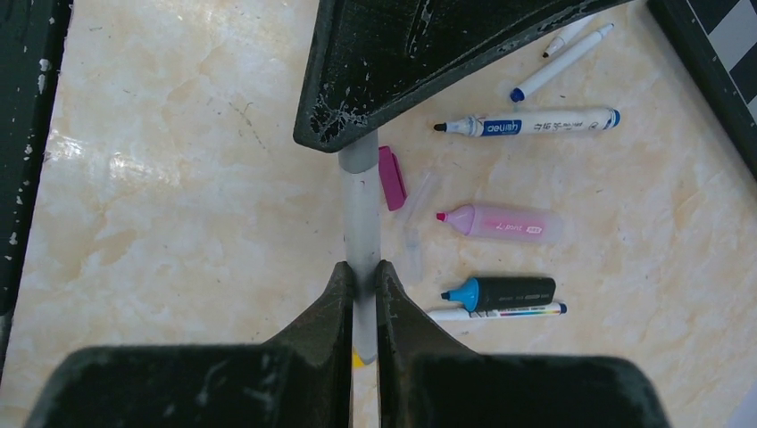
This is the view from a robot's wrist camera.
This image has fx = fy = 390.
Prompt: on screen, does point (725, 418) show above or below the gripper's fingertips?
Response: below

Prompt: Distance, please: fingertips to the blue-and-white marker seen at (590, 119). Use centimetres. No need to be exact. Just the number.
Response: 21

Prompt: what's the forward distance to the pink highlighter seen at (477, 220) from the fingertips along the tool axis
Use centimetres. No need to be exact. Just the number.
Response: 9

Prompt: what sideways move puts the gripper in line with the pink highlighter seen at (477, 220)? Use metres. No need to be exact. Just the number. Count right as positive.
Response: 0.07

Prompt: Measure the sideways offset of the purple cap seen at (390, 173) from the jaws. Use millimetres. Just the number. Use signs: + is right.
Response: 12

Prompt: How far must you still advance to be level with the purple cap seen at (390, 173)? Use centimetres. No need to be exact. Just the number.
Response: 10

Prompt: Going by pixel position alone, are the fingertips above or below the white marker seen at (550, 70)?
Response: below

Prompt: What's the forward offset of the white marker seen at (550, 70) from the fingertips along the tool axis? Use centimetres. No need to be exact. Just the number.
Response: 16

